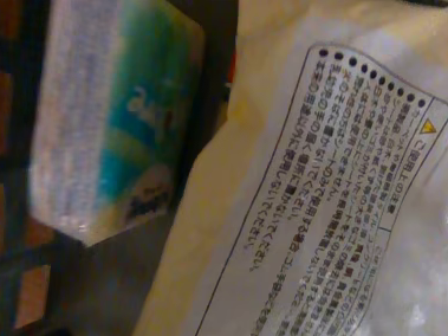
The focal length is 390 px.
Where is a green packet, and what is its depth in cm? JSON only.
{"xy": [124, 43], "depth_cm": 10.3}
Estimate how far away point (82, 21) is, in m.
0.101
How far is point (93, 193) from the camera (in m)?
0.111
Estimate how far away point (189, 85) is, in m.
0.137
